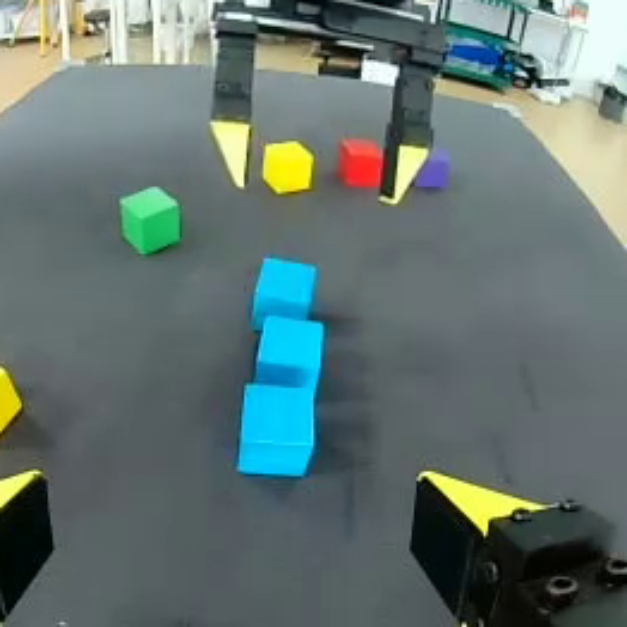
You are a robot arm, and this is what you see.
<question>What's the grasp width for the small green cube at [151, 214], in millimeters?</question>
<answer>~40 mm.</answer>
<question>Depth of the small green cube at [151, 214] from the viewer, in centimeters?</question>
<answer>~31.9 cm.</answer>
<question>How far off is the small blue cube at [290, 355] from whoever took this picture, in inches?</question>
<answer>~9.4 in.</answer>
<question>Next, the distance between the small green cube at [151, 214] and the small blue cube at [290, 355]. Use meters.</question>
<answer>~0.142 m.</answer>
